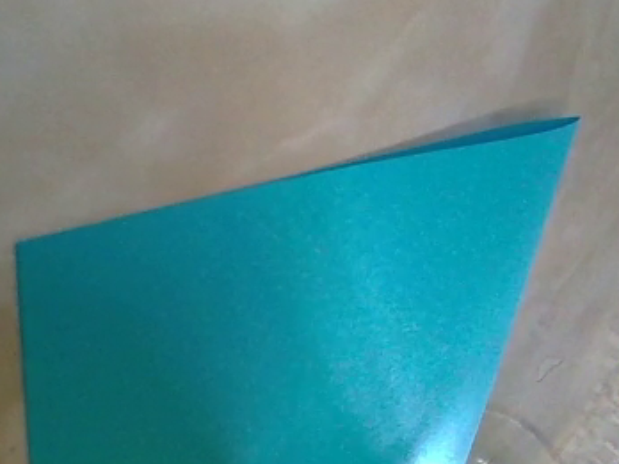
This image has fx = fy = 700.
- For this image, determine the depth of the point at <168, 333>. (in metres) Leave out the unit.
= 0.066
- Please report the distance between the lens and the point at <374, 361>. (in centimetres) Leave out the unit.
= 10.1
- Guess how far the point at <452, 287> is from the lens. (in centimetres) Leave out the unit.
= 11.1
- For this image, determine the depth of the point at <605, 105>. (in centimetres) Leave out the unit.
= 13.7
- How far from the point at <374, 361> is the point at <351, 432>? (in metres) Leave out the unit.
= 0.012
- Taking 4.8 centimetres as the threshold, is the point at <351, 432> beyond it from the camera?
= Yep
